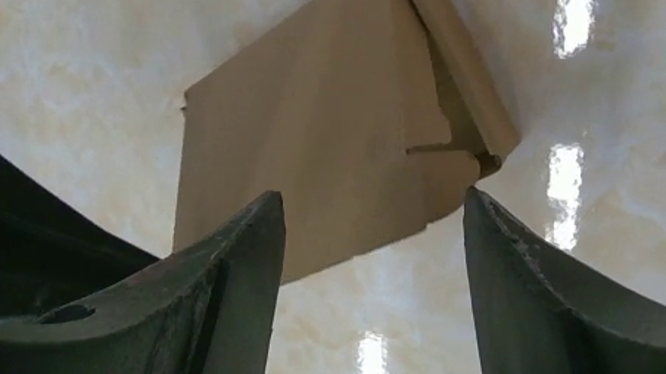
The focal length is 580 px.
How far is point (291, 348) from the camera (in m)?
0.31
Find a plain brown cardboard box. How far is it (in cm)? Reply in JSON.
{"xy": [361, 111], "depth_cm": 18.3}
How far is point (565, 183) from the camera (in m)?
0.22
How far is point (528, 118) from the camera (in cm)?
22.2
